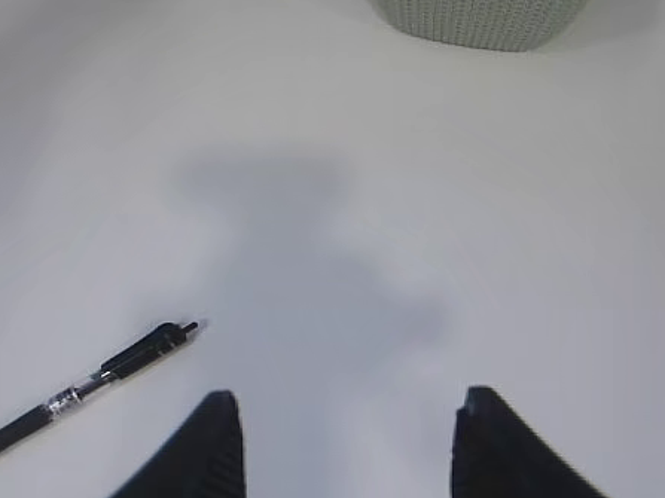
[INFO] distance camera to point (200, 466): 3.6 in.
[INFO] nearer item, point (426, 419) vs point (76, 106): Point (426, 419).
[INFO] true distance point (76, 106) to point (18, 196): 2.8 in.
